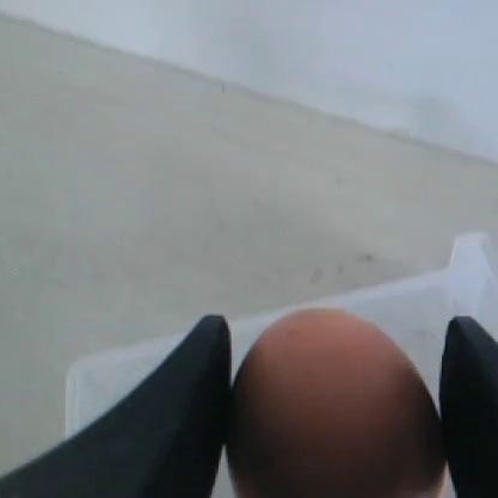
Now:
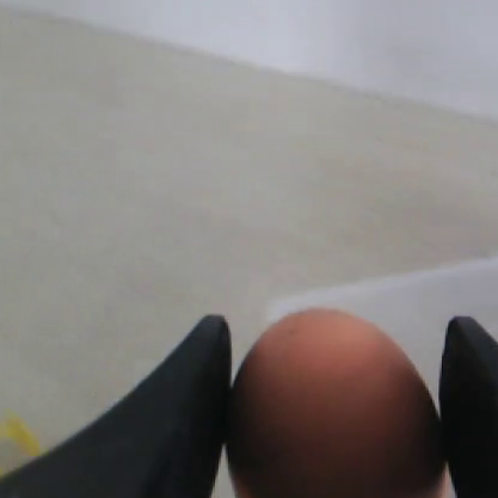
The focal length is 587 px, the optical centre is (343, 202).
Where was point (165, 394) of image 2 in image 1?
on the gripper
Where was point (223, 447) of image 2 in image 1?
on the gripper
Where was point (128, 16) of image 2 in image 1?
out of view
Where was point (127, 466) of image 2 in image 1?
on the gripper
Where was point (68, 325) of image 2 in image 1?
out of view
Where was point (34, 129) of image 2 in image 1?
out of view
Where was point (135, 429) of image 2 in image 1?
on the gripper
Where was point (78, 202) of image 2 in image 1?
out of view
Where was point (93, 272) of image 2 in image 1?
out of view
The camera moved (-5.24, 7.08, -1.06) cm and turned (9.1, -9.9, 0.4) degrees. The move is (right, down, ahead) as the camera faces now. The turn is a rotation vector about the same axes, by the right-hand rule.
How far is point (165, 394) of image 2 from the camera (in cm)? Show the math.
Same point in image 1: it moves with the camera, so can't triangulate
Depth ≈ 8.6 cm
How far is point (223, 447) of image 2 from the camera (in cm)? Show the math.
Same point in image 1: it moves with the camera, so can't triangulate
Depth ≈ 11.1 cm
